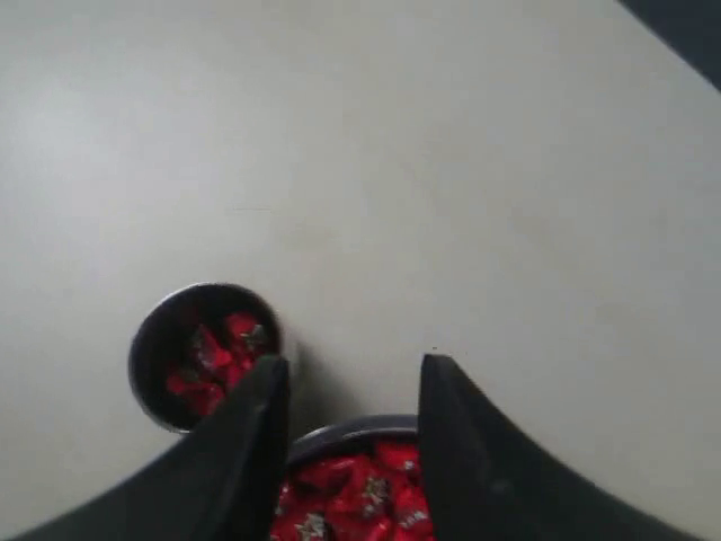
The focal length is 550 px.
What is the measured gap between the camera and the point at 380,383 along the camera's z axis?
1.029ft

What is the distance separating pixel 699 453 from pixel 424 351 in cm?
15.8

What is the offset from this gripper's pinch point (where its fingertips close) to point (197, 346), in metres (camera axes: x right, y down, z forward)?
(-0.078, 0.017, 0.153)

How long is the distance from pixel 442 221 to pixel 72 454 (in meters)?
0.244

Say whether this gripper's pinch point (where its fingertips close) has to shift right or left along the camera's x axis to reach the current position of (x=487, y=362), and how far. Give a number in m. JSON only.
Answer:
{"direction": "right", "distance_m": 0.074}

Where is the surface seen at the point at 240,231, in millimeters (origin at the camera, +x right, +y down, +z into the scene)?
(-72, -9, 338)

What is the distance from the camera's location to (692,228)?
34.5cm

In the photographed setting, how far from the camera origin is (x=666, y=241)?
1.122ft

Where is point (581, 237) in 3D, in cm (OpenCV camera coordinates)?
(13.7, -0.6, 34.2)

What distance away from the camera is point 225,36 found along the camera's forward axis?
38.0 cm

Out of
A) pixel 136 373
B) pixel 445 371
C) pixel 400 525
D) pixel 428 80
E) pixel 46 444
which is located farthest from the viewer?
pixel 428 80

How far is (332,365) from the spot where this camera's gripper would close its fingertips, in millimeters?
200

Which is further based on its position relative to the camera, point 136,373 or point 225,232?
point 225,232

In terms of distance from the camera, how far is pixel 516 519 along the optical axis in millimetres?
63

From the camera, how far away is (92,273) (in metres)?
0.328

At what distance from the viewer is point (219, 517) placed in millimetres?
62

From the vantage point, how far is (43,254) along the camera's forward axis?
331 mm

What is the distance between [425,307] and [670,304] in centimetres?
14.5

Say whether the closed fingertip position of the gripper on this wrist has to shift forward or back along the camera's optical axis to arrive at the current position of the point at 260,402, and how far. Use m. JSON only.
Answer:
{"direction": "back", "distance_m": 0.027}

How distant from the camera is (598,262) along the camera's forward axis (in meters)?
0.337

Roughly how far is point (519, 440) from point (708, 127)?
0.365m

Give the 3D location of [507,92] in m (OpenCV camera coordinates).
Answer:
(0.099, -0.102, 0.371)

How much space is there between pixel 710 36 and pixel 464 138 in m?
0.193

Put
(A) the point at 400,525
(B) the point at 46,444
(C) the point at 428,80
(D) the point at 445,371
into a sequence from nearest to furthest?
1. (D) the point at 445,371
2. (A) the point at 400,525
3. (B) the point at 46,444
4. (C) the point at 428,80

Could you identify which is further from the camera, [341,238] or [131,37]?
[131,37]

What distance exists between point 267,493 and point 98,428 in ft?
0.817
